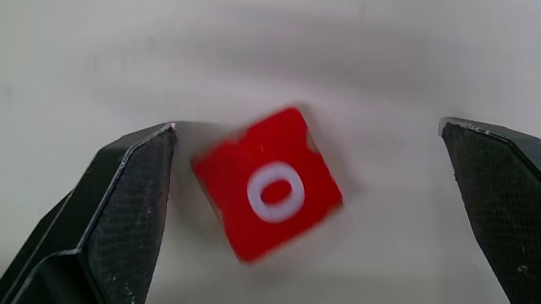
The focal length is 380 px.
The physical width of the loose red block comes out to 30mm.
